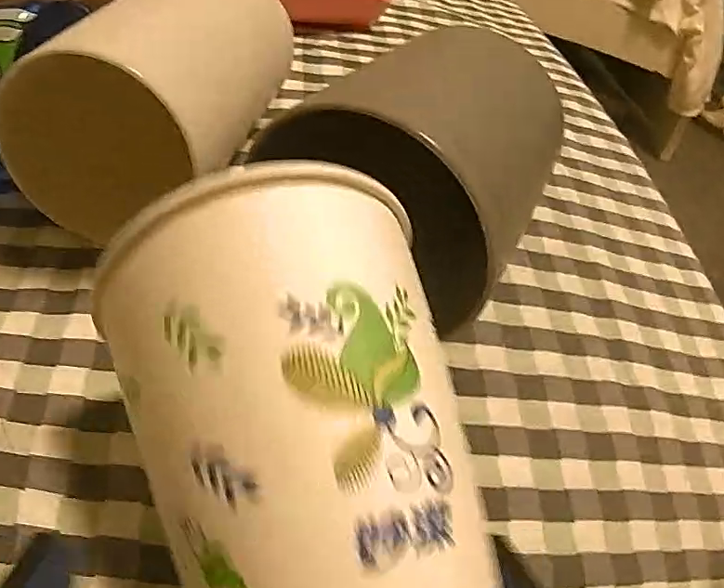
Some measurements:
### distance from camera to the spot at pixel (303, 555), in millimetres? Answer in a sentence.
The spot at pixel (303, 555) lies at roughly 74 millimetres from the camera.

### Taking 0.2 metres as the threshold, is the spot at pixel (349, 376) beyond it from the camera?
No.

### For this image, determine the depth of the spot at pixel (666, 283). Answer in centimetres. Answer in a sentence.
The spot at pixel (666, 283) lies at roughly 21.9 centimetres from the camera.

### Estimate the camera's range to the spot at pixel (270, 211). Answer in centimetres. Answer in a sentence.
Looking through the camera, the spot at pixel (270, 211) is about 9.0 centimetres away.

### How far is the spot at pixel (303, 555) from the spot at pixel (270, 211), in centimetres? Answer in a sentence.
The vector from the spot at pixel (303, 555) to the spot at pixel (270, 211) has a length of 5.3 centimetres.

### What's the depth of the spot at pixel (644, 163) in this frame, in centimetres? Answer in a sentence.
Relative to the camera, the spot at pixel (644, 163) sits at a depth of 145.1 centimetres.

